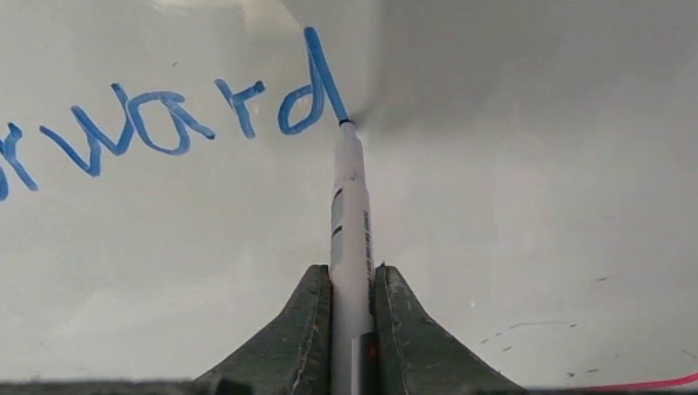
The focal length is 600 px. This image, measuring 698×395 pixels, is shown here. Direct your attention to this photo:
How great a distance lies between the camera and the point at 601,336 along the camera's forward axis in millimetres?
272

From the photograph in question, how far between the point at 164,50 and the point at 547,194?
0.132 m

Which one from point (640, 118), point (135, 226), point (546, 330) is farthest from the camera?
point (546, 330)

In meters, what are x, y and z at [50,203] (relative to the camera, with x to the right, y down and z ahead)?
(-0.101, 0.002, 0.203)

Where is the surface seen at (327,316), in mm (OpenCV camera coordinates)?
(-4, 22, 108)

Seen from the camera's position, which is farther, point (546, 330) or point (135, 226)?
point (546, 330)

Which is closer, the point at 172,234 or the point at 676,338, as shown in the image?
the point at 172,234

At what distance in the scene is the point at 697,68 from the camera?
0.550ft

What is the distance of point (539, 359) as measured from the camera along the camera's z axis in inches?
11.29

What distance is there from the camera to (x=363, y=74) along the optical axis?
168mm

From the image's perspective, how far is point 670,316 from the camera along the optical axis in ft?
0.857

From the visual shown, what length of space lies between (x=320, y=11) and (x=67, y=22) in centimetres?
6.6

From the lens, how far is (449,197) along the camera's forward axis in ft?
0.672

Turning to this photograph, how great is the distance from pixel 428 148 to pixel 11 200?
0.141 meters

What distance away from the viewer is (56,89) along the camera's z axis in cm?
17.0

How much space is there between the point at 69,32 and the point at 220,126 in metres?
0.047

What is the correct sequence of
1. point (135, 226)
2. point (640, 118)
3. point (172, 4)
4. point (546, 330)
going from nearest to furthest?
1. point (172, 4)
2. point (640, 118)
3. point (135, 226)
4. point (546, 330)

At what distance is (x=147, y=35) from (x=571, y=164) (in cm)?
13.5

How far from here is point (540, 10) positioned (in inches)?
6.08

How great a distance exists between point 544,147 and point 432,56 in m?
0.052

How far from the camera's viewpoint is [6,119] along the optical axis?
177 millimetres

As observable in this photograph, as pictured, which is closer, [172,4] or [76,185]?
[172,4]

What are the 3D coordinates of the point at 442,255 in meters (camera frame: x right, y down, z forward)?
(0.036, 0.022, 0.228)
